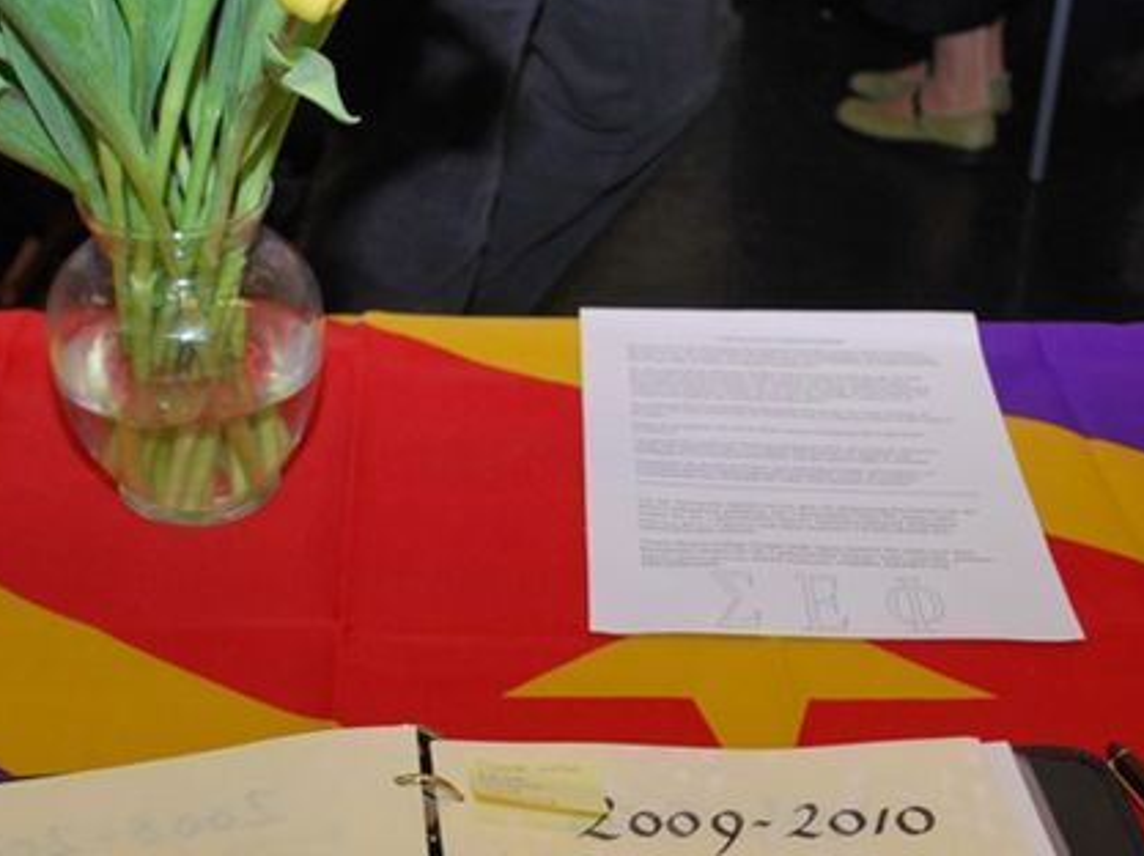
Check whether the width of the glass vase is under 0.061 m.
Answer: No
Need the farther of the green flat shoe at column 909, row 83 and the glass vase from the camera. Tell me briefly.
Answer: Probably the green flat shoe.
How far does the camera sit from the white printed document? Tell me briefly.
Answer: Roughly 1.38 m from the viewpoint.
